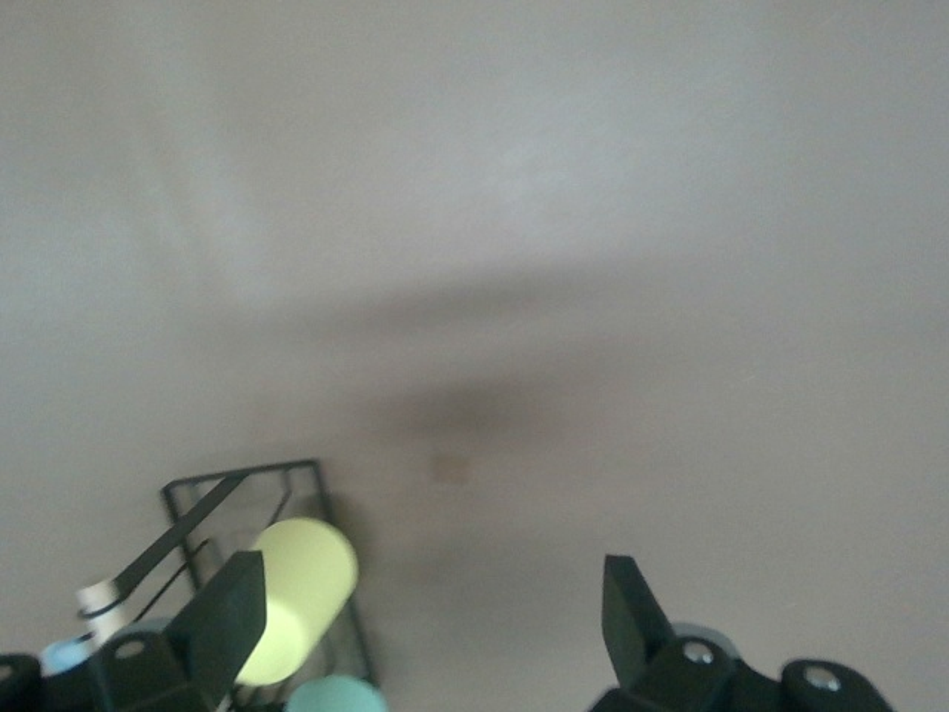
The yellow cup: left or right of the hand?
left

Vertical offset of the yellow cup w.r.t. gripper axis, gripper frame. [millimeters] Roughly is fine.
97 mm down

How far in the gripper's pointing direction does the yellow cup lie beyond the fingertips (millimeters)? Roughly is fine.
193 mm

